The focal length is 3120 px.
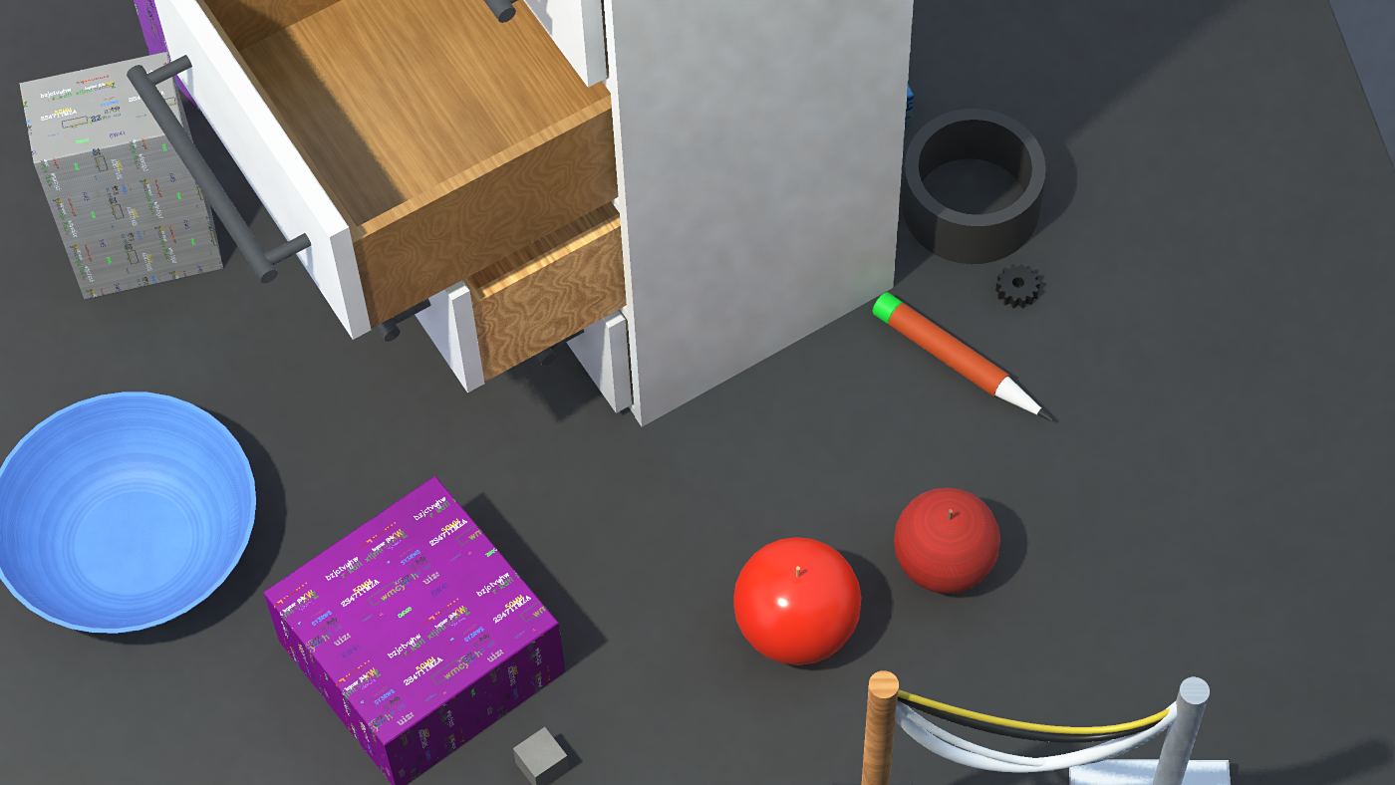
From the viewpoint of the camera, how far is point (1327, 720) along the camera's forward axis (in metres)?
1.940

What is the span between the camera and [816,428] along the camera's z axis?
6.715 feet

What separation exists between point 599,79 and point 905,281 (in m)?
0.440

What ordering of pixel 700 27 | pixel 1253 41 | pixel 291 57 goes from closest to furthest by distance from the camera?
pixel 700 27
pixel 291 57
pixel 1253 41

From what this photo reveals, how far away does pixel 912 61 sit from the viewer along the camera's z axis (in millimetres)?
2188

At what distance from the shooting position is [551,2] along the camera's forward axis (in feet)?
5.573

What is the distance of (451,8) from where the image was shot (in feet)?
6.223

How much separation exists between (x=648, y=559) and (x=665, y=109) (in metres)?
0.364

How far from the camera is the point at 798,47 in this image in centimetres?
178.4

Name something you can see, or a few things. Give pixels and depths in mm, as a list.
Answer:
- gear (1021,280): 2090 mm

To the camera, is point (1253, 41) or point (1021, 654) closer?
point (1021, 654)

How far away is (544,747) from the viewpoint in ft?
6.283

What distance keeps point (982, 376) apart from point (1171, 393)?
0.126 m

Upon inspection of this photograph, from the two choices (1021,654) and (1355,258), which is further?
(1355,258)

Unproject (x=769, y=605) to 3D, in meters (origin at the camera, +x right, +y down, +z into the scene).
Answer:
(0.044, 0.130, 1.912)

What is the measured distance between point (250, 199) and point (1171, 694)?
27.92 inches

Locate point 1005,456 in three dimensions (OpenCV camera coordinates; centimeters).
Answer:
(20.1, 4.2, 203.4)

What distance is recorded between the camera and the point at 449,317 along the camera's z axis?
1844 mm
